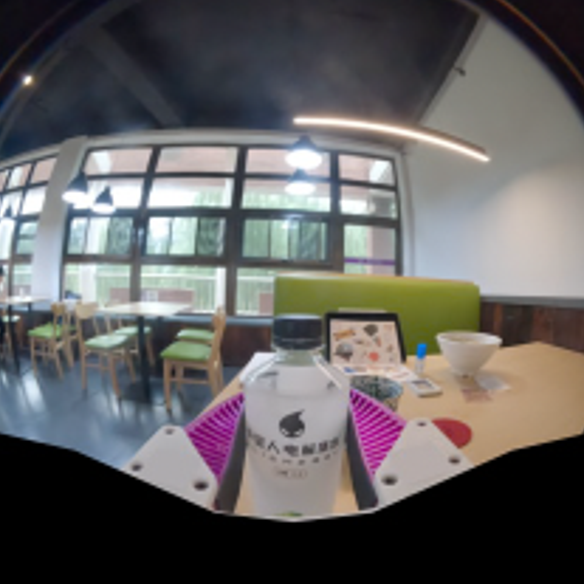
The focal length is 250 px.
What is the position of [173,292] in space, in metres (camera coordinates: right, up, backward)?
(-1.590, 0.007, -3.045)

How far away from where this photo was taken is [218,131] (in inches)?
108.76

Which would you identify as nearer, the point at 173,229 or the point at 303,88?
the point at 303,88

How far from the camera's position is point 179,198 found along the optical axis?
2962mm

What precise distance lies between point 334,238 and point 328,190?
2.304 feet

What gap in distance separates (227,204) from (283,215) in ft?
2.55

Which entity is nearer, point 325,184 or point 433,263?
point 433,263

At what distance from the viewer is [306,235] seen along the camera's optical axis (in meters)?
3.22

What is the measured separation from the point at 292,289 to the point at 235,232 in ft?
6.90

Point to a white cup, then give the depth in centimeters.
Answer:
[469, 354], 45.4 centimeters

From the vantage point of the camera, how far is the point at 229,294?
317.5 cm

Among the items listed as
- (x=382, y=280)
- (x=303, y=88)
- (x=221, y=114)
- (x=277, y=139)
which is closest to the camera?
(x=382, y=280)

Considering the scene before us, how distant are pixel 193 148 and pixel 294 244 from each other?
209.6 centimetres

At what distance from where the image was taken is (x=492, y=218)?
1.36 meters

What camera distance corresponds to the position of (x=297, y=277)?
4.327ft

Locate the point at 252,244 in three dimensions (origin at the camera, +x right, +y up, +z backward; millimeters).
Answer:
(-519, 631, -3173)

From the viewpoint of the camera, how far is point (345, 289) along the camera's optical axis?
1.29 meters

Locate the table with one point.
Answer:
[543, 407]

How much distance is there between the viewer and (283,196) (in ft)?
10.41
